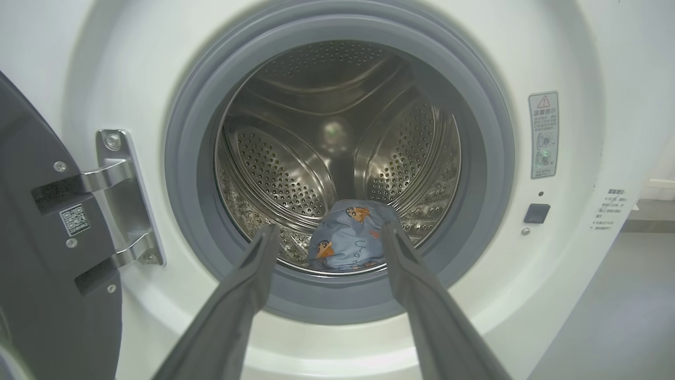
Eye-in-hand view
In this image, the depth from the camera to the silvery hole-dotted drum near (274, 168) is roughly 534 mm.
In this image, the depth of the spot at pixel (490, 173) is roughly 235 mm.
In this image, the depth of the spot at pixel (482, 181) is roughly 246 mm.
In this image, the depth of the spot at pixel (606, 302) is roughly 733 mm.
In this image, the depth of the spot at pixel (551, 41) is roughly 186 mm.
